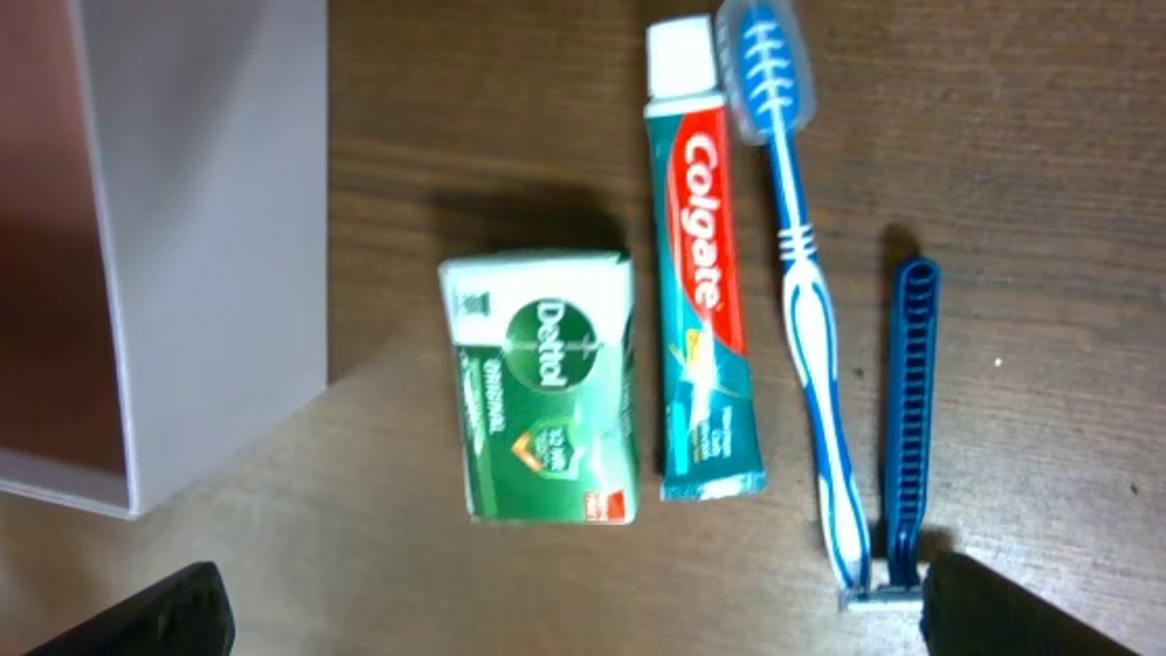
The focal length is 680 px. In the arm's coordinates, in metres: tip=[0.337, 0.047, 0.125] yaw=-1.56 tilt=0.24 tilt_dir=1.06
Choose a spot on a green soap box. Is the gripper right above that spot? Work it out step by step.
Green soap box: at (540, 388)
Where the gripper would land: (636, 352)
Offset right in the image: about -0.027 m
Offset up in the image: about -0.009 m
Image right, in the arm's axes = (cos(yaw), sin(yaw)) = (cos(-1.56), sin(-1.56)) = (0.011, -1.000)
Image up, in the arm's axes = (-sin(yaw), cos(yaw)) = (1.000, 0.011)
Move = offset right * image right + offset up * image up = -0.027 * (0.011, -1.000) + (-0.009) * (1.000, 0.011) = (-0.009, 0.027) m
New position = tip + move = (0.337, 0.047) + (-0.009, 0.027) = (0.328, 0.074) m
Length of the move = sqrt((-0.009)^2 + 0.027^2) = 0.028 m
Lined up (within 0.02 m)? 0.028 >= 0.02, so no
